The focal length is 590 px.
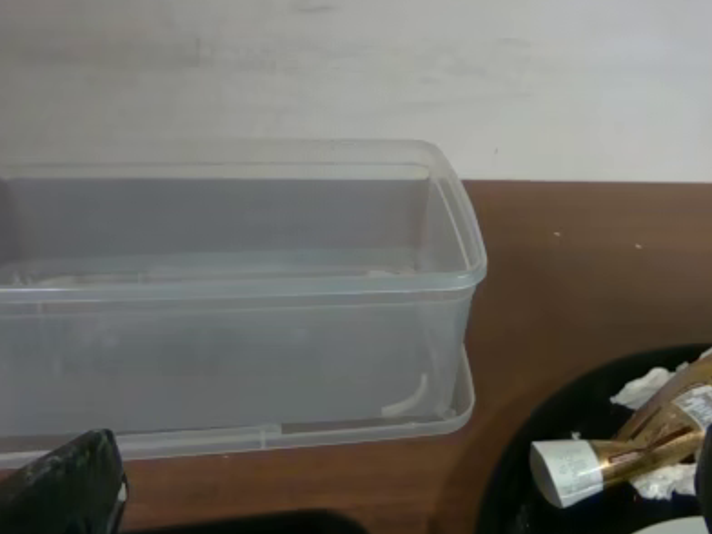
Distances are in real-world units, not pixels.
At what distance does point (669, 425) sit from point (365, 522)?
0.151 m

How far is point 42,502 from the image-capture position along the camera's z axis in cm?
8.1

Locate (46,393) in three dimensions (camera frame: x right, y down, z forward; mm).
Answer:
(-152, 62, 309)

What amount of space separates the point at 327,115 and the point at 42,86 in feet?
0.892

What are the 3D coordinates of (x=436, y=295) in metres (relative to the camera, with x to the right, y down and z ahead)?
(0.038, 0.013, 0.271)

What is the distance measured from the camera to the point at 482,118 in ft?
1.949

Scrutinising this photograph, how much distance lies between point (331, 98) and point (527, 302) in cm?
29.1

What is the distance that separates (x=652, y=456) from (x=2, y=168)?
450mm

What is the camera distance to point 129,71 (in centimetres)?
57.9

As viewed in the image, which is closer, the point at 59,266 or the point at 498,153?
the point at 59,266

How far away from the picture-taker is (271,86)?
0.582 m

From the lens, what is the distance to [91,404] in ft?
1.028

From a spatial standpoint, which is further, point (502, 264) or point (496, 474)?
point (502, 264)

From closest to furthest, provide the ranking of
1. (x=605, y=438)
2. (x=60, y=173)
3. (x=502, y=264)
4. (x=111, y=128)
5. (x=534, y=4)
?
1. (x=605, y=438)
2. (x=60, y=173)
3. (x=502, y=264)
4. (x=534, y=4)
5. (x=111, y=128)

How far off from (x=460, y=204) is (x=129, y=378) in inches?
7.57

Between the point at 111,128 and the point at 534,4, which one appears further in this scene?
the point at 111,128

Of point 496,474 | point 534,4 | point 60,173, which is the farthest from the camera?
point 534,4

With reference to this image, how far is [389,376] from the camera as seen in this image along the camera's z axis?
1.026ft

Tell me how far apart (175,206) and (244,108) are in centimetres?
18.6

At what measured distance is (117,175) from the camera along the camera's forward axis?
17.22 inches

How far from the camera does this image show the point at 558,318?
1.352ft

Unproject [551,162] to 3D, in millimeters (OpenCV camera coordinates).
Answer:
(212, -113, 617)

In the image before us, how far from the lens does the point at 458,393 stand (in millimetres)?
345
